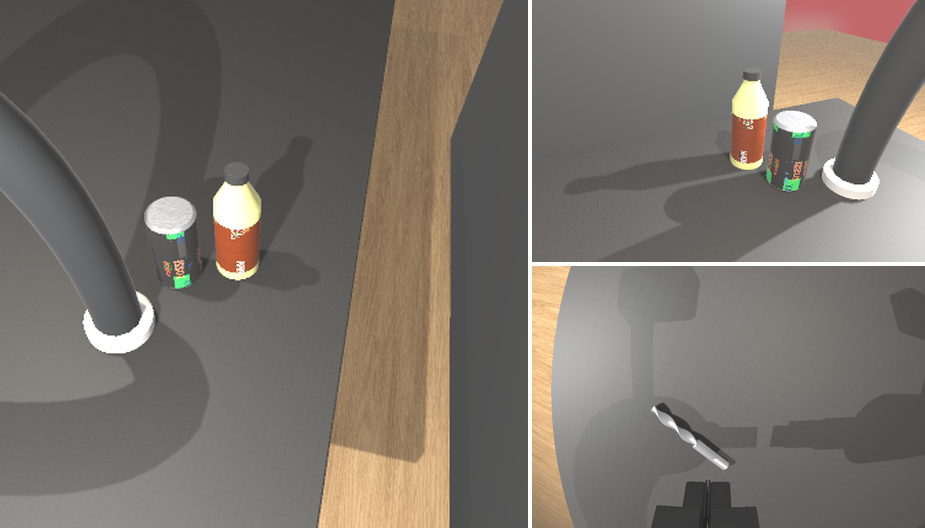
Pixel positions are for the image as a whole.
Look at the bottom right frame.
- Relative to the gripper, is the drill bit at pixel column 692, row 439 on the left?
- Yes.
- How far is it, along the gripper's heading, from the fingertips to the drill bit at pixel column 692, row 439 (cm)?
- 5.0 cm.
